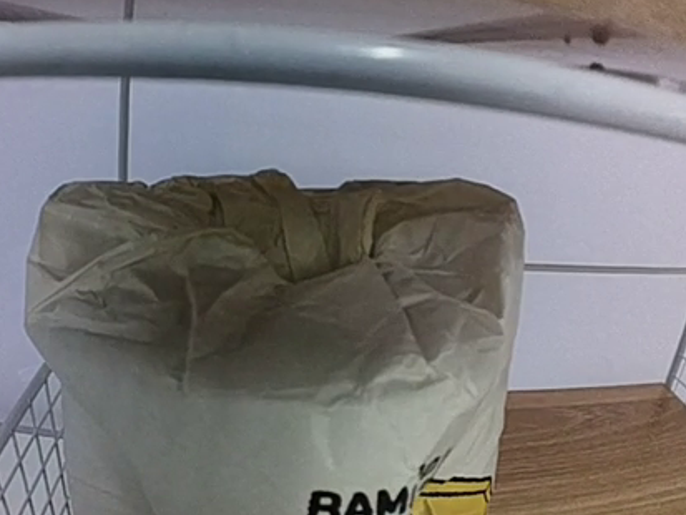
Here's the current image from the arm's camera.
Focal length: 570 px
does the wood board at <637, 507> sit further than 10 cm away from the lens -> yes
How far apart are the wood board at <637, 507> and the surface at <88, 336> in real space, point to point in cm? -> 21.7 cm
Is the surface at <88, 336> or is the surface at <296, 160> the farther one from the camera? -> the surface at <296, 160>
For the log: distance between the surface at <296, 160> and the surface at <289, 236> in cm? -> 40.1 cm
